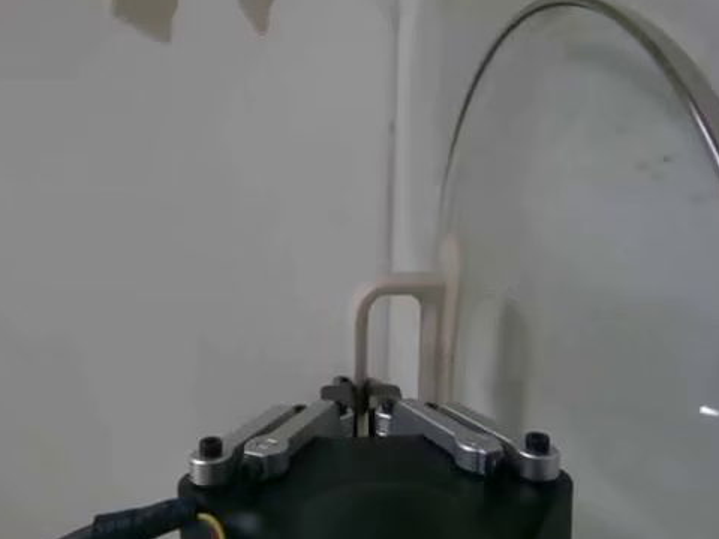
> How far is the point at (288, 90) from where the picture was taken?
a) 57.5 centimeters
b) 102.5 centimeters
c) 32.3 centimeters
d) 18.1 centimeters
a)
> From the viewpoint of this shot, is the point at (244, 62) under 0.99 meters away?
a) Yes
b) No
a)
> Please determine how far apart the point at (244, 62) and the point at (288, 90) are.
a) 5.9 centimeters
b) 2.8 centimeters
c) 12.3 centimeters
a)
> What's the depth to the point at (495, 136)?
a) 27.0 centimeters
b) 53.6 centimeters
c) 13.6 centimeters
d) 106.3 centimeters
a)
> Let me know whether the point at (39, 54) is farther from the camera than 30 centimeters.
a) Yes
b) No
a)
